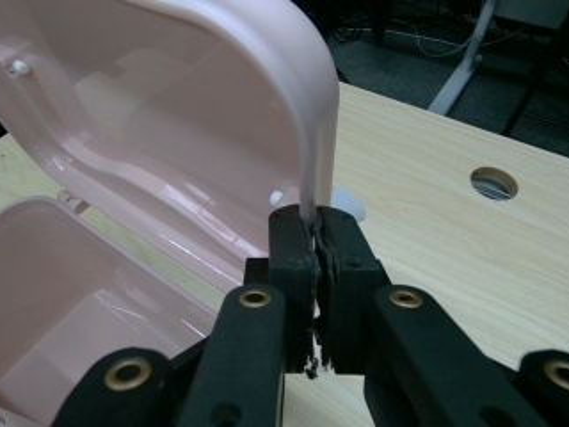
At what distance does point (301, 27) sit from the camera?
0.086m

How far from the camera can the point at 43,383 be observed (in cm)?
29.8

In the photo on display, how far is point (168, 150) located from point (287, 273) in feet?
0.466

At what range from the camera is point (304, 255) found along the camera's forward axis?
0.082m

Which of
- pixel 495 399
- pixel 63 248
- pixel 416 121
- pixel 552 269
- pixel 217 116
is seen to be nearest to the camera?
pixel 495 399

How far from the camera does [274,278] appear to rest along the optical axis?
0.255ft

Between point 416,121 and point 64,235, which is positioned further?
point 416,121

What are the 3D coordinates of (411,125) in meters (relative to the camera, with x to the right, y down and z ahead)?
(0.159, -0.110, 0.488)

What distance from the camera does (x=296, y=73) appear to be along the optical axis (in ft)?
0.272

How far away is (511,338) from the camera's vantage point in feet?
1.061

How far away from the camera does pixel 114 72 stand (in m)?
0.178

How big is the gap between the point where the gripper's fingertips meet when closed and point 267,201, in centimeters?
6.3

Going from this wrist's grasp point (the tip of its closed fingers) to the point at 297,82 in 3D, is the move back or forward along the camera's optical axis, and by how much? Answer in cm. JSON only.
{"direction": "back", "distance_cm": 3.0}

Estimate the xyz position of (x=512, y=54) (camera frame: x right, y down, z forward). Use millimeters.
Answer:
(1006, -702, 1716)

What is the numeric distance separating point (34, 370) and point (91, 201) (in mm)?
168

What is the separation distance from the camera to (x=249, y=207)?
18.4 cm

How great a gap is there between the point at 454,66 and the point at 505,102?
280 millimetres

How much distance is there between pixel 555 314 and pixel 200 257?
31.1cm

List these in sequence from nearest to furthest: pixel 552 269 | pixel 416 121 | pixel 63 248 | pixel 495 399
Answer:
1. pixel 495 399
2. pixel 63 248
3. pixel 552 269
4. pixel 416 121

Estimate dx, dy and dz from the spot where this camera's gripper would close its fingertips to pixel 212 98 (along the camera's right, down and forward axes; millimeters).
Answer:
(-34, -51, 38)

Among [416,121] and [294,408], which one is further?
[416,121]

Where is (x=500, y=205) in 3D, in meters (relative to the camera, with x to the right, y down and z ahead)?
(0.226, -0.008, 0.409)

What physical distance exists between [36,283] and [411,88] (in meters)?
1.582

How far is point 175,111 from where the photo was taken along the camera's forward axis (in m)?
0.174

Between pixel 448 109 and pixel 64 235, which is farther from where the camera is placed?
pixel 448 109

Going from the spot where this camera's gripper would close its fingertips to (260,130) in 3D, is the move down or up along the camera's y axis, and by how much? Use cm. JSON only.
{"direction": "up", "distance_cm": 3.7}

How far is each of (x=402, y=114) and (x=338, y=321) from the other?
471mm
